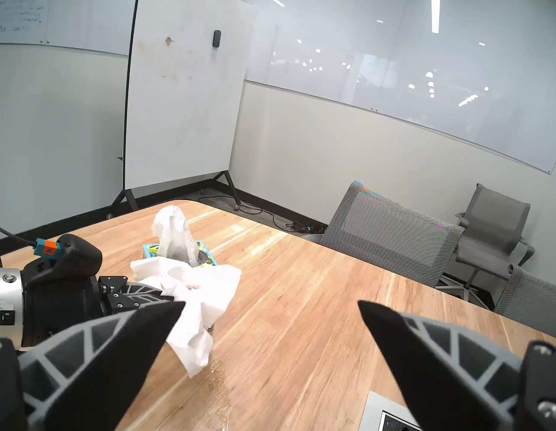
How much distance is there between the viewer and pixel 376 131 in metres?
2.347

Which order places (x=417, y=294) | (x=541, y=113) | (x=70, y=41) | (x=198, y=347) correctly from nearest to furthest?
(x=198, y=347) → (x=417, y=294) → (x=70, y=41) → (x=541, y=113)

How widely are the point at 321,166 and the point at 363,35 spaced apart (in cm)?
111.7

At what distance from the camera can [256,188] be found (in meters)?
2.968

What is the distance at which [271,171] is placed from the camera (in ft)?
9.344

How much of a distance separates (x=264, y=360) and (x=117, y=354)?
0.459 m

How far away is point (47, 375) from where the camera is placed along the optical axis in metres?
0.056

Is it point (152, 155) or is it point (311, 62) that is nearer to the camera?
point (152, 155)

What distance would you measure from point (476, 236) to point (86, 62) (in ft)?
9.591

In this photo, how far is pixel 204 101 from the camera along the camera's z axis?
228.6 centimetres

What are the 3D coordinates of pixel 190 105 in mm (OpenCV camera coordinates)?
(-668, -857, 2181)

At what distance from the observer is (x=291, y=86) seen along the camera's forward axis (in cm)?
256.0

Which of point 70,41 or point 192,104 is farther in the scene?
point 192,104

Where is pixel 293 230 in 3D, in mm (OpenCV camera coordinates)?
(148, 129, 2720)

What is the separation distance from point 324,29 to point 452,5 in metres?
1.012

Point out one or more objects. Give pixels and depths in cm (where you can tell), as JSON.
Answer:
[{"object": "toucan-print tissue box", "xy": [149, 250]}, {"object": "spill", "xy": [219, 408], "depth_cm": 38.0}]

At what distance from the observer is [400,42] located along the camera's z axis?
2.108m

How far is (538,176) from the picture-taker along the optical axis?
6.216 feet
